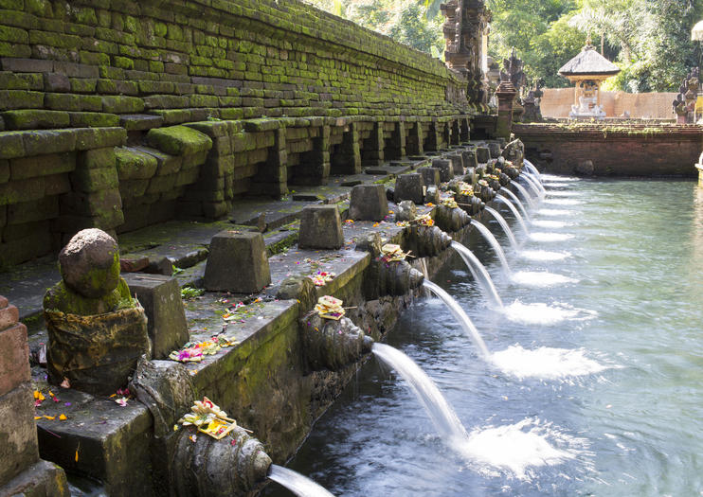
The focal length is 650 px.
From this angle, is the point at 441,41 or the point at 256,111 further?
the point at 441,41

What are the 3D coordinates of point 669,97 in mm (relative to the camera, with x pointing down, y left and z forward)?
(-9761, -20468, 42000)

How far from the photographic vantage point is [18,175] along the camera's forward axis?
467 cm

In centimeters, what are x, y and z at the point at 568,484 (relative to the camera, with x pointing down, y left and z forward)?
(160, -147, 441)

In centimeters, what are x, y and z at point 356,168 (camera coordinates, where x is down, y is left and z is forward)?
(-152, -10, 1249)

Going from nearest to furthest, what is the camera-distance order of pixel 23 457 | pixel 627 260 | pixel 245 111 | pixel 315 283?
pixel 23 457 < pixel 315 283 < pixel 245 111 < pixel 627 260

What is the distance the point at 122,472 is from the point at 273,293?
85.3 inches

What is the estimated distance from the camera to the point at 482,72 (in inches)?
1240

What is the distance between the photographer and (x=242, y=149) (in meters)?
7.79

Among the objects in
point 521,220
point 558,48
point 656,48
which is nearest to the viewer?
point 521,220

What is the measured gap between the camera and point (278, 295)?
462 cm

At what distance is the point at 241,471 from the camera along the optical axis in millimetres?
3082

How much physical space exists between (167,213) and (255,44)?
2.99 meters

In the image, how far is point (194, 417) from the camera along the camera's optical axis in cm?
309

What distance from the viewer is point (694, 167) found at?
78.5ft

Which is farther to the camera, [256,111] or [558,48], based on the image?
[558,48]

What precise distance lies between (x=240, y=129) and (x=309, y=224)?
204 cm

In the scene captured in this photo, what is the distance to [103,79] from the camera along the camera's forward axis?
5867mm

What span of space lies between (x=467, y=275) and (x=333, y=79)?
451 cm

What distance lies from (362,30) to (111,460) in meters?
12.3

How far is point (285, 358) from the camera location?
14.6 ft

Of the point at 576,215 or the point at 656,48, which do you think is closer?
the point at 576,215

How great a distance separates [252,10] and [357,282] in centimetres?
430
